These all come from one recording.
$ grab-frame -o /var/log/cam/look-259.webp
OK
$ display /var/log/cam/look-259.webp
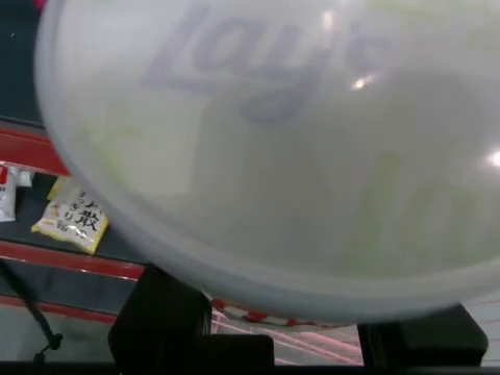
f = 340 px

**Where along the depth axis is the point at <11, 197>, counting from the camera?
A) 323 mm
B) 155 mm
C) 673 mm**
C

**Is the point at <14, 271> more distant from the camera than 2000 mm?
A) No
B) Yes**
A

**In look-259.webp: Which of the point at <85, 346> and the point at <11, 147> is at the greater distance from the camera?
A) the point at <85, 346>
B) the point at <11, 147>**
A

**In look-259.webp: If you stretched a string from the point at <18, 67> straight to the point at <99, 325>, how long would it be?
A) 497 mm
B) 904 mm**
B

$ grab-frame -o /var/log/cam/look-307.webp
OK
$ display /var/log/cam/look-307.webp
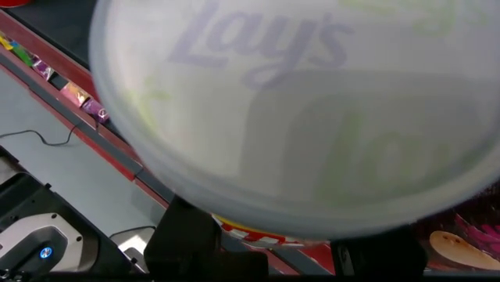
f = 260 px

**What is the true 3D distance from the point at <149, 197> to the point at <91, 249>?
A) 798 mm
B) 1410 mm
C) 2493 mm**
A

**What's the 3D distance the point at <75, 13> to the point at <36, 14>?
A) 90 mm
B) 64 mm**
B

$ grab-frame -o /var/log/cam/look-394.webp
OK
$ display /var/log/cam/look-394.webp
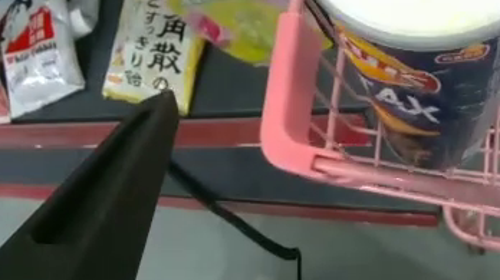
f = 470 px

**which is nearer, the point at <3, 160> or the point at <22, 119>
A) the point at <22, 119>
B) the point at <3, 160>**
A

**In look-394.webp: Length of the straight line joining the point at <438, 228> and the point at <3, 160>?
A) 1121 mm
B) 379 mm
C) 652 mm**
A

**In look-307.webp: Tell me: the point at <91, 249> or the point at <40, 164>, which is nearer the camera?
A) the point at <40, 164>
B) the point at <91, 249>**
B

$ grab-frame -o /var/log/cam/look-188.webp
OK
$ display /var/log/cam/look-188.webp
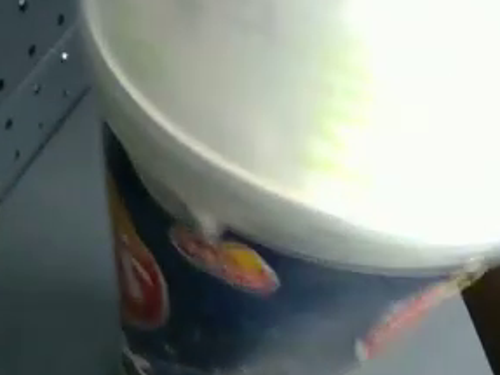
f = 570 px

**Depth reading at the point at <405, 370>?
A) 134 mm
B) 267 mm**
B

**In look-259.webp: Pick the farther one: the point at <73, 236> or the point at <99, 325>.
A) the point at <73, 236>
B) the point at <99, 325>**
B

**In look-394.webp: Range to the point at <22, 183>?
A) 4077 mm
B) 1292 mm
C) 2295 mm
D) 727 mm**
B

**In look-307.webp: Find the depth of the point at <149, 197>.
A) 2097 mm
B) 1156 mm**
B

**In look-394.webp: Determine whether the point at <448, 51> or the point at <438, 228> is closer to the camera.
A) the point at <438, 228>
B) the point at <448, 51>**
B

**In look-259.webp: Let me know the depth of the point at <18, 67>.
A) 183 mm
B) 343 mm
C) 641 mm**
B

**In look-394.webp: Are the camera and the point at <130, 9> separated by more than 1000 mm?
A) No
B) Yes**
A

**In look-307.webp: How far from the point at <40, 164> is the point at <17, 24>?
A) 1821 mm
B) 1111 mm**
B

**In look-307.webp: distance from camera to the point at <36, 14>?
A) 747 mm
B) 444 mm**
B

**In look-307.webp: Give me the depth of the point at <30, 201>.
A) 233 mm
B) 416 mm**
B

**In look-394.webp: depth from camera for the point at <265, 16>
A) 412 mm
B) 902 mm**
A

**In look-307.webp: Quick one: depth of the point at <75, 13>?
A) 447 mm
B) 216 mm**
A

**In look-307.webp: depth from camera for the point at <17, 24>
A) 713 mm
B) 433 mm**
B

